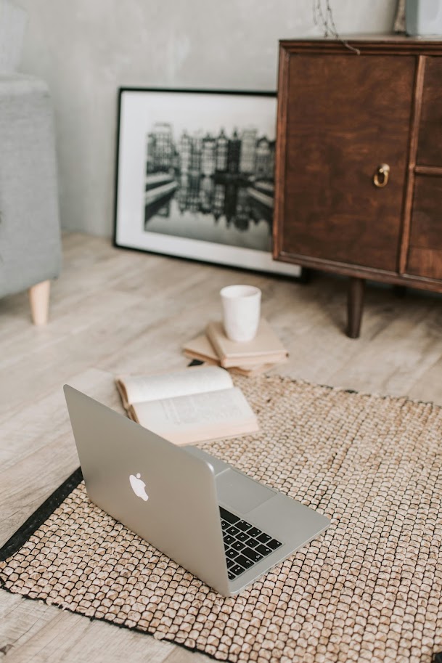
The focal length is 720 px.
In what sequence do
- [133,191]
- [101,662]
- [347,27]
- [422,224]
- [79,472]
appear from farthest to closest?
1. [133,191]
2. [347,27]
3. [422,224]
4. [79,472]
5. [101,662]

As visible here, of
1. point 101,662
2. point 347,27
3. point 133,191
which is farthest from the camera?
point 133,191

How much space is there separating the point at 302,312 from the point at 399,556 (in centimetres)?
109

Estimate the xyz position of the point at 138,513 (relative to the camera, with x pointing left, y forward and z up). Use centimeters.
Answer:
(13, 113, -28)

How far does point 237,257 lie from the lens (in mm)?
2520

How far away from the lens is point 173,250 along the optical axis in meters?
2.67

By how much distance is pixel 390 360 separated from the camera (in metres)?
1.84

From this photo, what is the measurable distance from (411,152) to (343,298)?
673 mm

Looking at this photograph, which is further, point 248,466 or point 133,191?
point 133,191

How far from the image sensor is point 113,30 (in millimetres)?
2658

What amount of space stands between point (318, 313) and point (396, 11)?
90 cm

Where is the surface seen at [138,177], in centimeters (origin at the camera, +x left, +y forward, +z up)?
(31, 272, 58)

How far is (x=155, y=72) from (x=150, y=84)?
0.05 metres

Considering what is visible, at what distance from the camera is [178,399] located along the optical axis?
1.54 m

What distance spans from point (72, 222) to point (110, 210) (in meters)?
0.22

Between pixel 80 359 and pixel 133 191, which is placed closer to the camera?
pixel 80 359

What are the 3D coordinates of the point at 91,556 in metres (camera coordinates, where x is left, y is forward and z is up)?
(0.20, 1.15, -0.36)

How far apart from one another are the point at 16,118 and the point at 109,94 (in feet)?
3.42

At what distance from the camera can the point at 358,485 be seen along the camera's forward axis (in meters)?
1.33

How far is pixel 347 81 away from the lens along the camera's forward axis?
1715 millimetres

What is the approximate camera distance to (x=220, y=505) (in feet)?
4.01

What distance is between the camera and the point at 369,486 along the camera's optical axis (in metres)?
1.32
